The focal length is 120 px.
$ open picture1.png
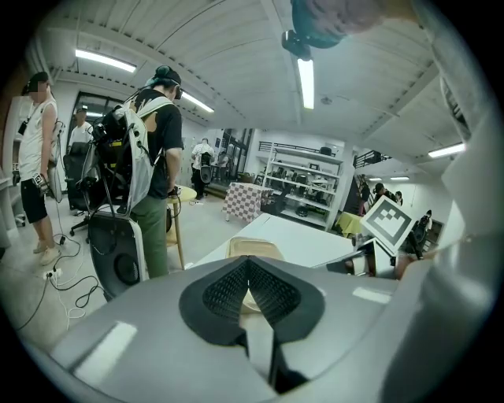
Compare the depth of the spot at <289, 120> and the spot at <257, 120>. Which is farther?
Farther: the spot at <257, 120>
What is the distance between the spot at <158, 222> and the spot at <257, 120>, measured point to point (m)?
~4.38 m
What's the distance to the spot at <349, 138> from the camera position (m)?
2.67 m.
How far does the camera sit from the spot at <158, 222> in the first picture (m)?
It's about 0.58 m away.
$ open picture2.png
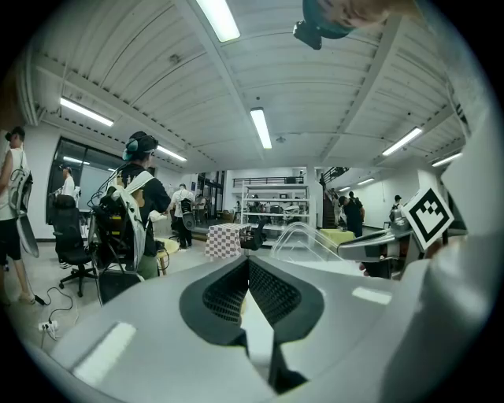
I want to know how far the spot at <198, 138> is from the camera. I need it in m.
2.78 m.
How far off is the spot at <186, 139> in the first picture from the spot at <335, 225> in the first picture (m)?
5.60 m
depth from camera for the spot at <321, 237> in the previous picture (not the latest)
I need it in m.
Close to 0.49 m.
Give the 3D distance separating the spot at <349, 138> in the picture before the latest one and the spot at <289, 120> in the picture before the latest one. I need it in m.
~1.90 m
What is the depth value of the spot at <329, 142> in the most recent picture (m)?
Roughly 2.68 m from the viewpoint.
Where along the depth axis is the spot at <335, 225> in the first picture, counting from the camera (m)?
About 3.12 m from the camera.
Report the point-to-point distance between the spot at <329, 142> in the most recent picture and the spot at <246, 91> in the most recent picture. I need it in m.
Around 2.50 m, point to point.
